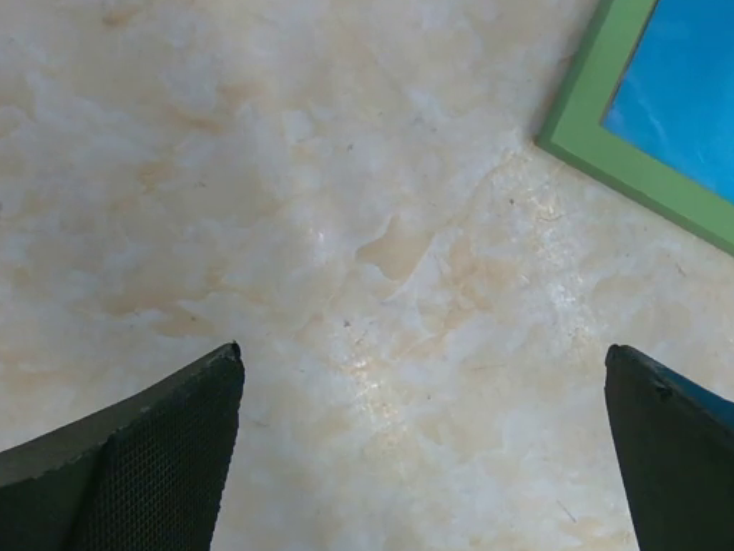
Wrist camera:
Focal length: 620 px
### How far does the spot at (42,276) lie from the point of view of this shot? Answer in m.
Maybe 0.302 meters.

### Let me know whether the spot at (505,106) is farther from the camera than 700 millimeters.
no

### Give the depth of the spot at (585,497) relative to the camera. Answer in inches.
Maybe 14.1 inches.

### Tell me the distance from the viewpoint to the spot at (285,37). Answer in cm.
Somewhere near 30.5 centimeters.

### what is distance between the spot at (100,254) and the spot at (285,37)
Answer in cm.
Around 13.6 centimeters, point to point.

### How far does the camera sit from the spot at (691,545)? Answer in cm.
It's 9.6 centimeters away.

